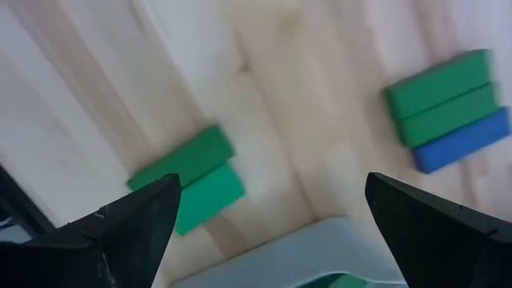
(1) Sliding the green block at x=205, y=153 straight sideways in the image until it meets the blue block at x=477, y=135, which direction would it travel: right or left?
[A] right
[B] left
Solution: A
(2) In the camera image, which one lacks the other on its right side: the green block at x=205, y=153 or the blue block at x=477, y=135?
[A] the blue block
[B] the green block
Solution: A
